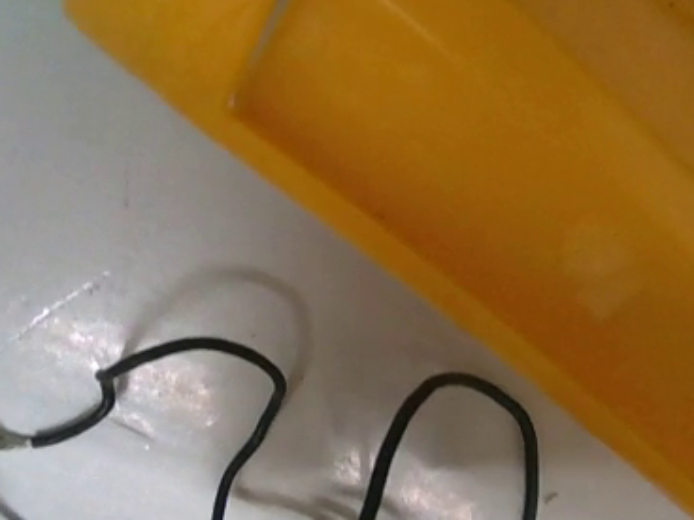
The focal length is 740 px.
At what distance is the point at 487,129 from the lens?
48 millimetres

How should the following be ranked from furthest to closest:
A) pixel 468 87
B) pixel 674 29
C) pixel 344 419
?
pixel 344 419 → pixel 674 29 → pixel 468 87

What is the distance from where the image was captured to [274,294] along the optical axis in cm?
10.0

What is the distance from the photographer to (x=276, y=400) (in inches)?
4.07

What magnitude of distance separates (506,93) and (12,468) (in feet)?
0.312

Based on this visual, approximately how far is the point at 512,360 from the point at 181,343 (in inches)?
2.09

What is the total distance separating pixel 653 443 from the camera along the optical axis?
65 millimetres

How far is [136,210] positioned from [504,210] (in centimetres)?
5.9

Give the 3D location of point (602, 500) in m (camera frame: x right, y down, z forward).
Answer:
(0.038, 0.036, 0.107)

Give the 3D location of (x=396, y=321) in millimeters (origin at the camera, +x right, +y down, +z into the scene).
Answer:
(7, 8, 101)

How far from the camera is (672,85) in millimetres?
86

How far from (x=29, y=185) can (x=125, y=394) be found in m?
0.031

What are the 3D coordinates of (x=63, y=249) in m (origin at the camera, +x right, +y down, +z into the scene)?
(-0.038, -0.001, 0.100)

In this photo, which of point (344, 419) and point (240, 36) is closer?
point (240, 36)

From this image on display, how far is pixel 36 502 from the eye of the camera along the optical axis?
0.361 ft

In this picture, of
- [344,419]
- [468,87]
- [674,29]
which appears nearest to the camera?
[468,87]

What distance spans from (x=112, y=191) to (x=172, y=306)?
0.056ft

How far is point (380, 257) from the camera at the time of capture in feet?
0.206

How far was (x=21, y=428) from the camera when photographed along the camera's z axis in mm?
107

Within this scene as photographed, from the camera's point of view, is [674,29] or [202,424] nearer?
[674,29]

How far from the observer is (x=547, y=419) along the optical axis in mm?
104

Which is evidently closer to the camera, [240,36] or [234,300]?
[240,36]

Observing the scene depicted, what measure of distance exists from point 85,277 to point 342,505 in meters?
0.049
